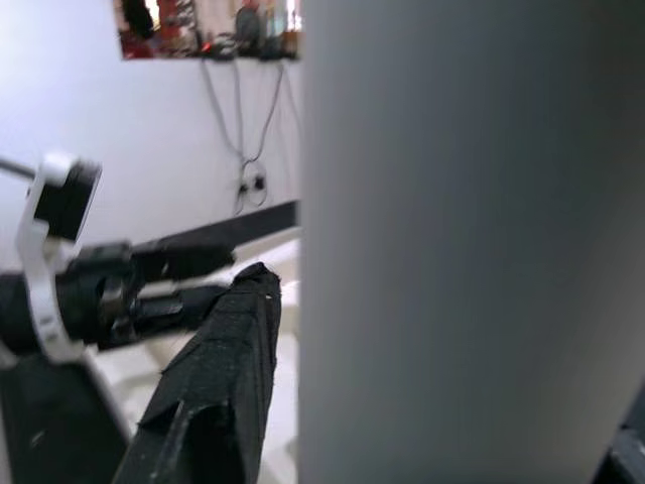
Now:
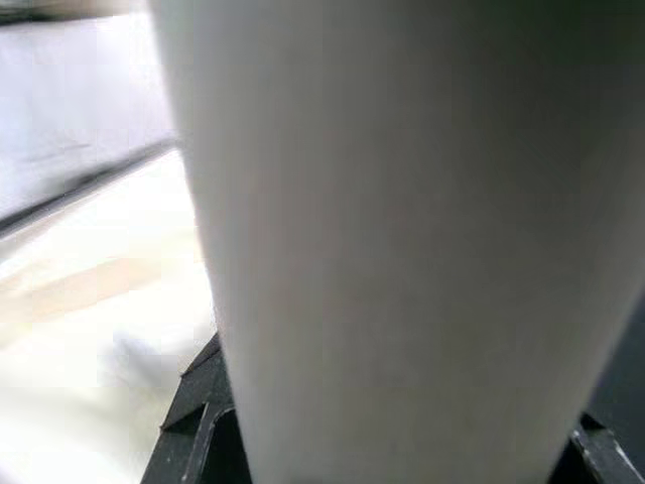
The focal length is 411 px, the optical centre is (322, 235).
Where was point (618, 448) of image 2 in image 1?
on the gripper
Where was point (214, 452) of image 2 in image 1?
on the gripper
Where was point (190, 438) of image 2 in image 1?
on the gripper
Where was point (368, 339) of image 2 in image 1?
out of view
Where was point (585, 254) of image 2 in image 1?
out of view
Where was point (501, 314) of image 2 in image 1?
out of view
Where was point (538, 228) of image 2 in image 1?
out of view
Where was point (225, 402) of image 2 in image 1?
on the gripper
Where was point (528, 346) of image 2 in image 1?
out of view
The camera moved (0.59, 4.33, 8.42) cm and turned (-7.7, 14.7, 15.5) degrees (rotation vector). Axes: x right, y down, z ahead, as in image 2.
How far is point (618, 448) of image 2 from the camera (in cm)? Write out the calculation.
Match in image 1: it moves with the camera, so can't triangulate
Depth ≈ 6.1 cm
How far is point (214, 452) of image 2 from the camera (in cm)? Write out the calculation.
Match in image 1: it moves with the camera, so can't triangulate
Depth ≈ 5.9 cm
